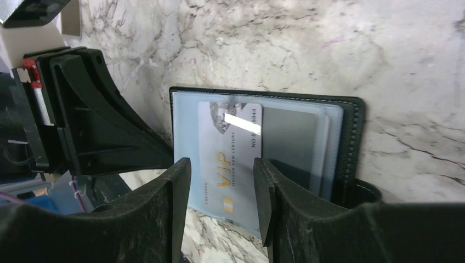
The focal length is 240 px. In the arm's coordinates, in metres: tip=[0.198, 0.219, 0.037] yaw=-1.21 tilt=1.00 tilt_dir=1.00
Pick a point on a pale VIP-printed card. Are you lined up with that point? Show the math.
Pale VIP-printed card: pixel (230, 120)
Going straight down, the gripper lands at: (242, 157)
Offset right in the image ≈ -0.010 m
Offset up in the image ≈ 0.025 m
Image right, in the arm's axes = (cos(yaw), sin(yaw)) = (cos(-1.21), sin(-1.21)) = (0.353, -0.936)
Image up, in the arm's axes = (-sin(yaw), cos(yaw)) = (0.936, 0.353)
Move = offset right × image right + offset up × image up = -0.010 × (0.353, -0.936) + 0.025 × (0.936, 0.353) = (0.020, 0.018) m
Goal = tip + move = (0.198, 0.219) + (0.020, 0.018) = (0.218, 0.237) m
Distance to move = √(0.020² + 0.018²) = 0.027 m
Lined up (within 0.02 m)? 0.027 ≥ 0.02, so no
